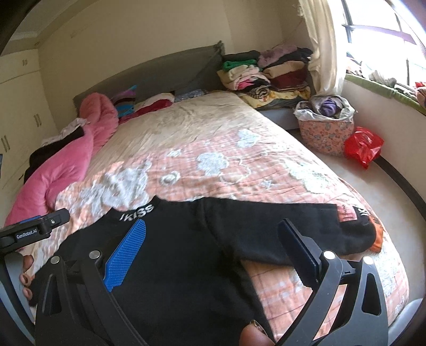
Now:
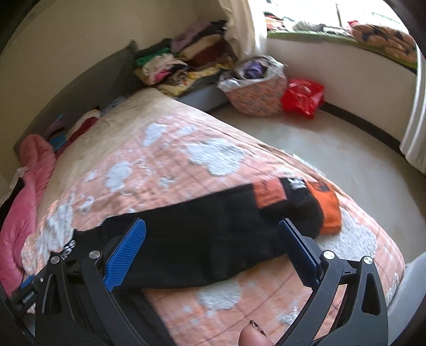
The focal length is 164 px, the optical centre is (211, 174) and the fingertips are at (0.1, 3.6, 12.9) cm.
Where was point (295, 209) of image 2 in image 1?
[362, 227]
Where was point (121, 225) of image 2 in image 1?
[224, 207]
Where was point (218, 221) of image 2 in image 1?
[313, 223]
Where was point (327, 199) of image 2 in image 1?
[378, 228]
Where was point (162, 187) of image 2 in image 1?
[264, 187]
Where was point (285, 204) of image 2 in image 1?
[356, 223]
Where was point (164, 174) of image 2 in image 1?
[265, 177]
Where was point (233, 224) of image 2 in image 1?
[322, 227]
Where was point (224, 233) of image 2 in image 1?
[315, 232]
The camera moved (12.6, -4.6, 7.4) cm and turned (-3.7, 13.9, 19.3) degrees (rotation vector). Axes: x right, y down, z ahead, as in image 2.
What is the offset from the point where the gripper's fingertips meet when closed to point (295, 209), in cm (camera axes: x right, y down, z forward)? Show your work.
Match in image 1: (362, 227)
Lens distortion: too large to triangulate
Depth ~ 17.3 cm
Right of the camera ~ 9.9 cm
Down from the camera ~ 4.1 cm
From the fingertips = (right, down, depth) - fingertips = (9.9, 4.1, 17.3) - (0.1, 3.6, 12.9) = (9.8, 0.5, 4.4) cm
Would closing now pinch that exact spot? no
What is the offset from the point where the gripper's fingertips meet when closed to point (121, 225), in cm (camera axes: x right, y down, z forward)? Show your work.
Match in image 1: (224, 207)
Lens distortion: too large to triangulate
Depth ~ 25.4 cm
Right of the camera ~ -16.4 cm
Down from the camera ~ 9.1 cm
From the fingertips = (right, down, depth) - fingertips = (-16.4, 9.1, 25.4) - (0.1, 3.6, 12.9) = (-16.5, 5.5, 12.5) cm
Would closing now pinch that exact spot? no
